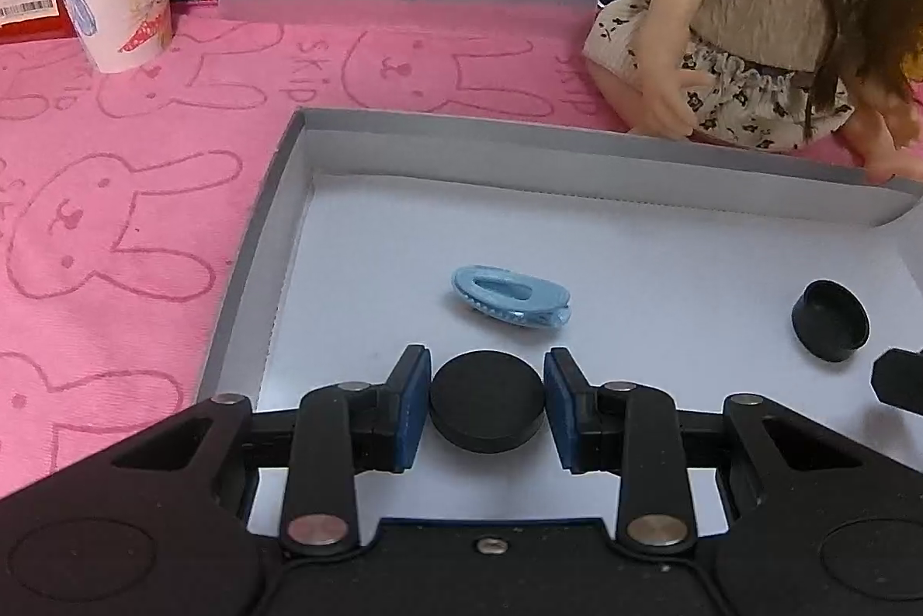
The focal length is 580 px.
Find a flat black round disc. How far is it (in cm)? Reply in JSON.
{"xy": [487, 398], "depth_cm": 15.7}
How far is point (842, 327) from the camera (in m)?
0.196
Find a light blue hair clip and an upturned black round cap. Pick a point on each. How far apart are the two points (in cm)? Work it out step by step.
Light blue hair clip: pixel (510, 301), depth ~ 18.4 cm
Upturned black round cap: pixel (830, 321), depth ~ 19.7 cm
Difference across the image ~ 12.7 cm
Depth difference = 19.7 - 18.4 = 1.3 cm
Distance = sqrt(difference across the image**2 + depth difference**2) = sqrt(12.7**2 + 1.3**2) = 12.8 cm
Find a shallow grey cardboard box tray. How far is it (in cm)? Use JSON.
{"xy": [261, 230], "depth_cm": 17.1}
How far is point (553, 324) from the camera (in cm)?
18.8
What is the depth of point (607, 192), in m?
0.231
